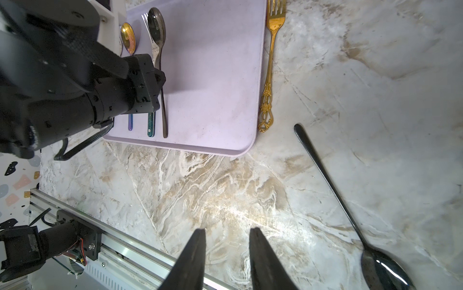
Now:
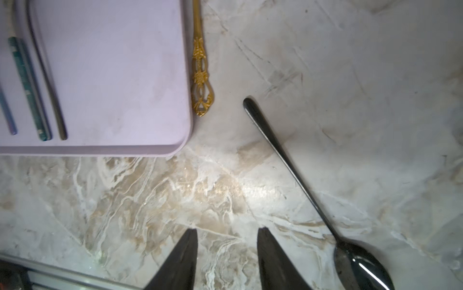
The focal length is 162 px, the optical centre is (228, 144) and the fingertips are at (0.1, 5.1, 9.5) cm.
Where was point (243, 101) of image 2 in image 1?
[294, 126]
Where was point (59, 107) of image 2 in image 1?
[166, 117]
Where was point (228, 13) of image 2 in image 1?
[290, 71]
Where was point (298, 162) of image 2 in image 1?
[333, 175]
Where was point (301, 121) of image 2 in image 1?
[337, 145]
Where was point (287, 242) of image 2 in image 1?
[319, 242]
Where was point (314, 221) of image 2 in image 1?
[344, 226]
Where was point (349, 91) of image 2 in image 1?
[375, 128]
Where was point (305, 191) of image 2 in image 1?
[338, 198]
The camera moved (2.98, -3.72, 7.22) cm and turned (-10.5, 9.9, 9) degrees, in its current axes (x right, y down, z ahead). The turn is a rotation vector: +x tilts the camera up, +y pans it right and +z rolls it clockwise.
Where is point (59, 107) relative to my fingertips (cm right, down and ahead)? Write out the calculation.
Same point in image 1: (166, 117)
Lens distortion: small
With the camera's turn undone = (166, 117) rotated by (10.5, -9.9, -9) degrees = (121, 95)
Disparity in x = 121 - 59 = 62 px
Pixels from centre = 121 - 228 = -107 px
Depth = (focal length * move right - pixels from centre * move ahead) / disparity = (162 * 2.98 - (-107) * 7.22) / 62 = (482.76 - (-772.54)) / 62 = 1255.3 / 62 = 20.2 cm
Right of the camera ~ -21.0 cm
Down from the camera ~ -4.2 cm
From the fingertips = (right, down, depth) - fingertips = (-21.0, -4.2, 20.2) - (0.1, 5.1, 9.5) = (-21.1, -9.3, 10.7) cm
Would closing now pinch that exact spot? no
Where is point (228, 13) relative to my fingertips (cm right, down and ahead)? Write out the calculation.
Same point in image 1: (290, 71)
Lens distortion: small
With the camera's turn undone = (290, 71) rotated by (10.5, -9.9, -9) degrees = (250, 29)
Disparity in x = 250 - 228 = 22 px
Pixels from centre = 250 - 228 = 22 px
Depth = (focal length * move right - pixels from centre * move ahead) / disparity = (162 * 2.98 - 22 * 7.22) / 22 = (482.76 - 158.84) / 22 = 323.92 / 22 = 14.7 cm
Right of the camera ~ 0.0 cm
Down from the camera ~ -11.0 cm
From the fingertips = (right, down, depth) - fingertips = (0.0, -11.0, 14.7) - (0.1, 5.1, 9.5) = (-0.1, -16.1, 5.2) cm
Would closing now pinch that exact spot? no
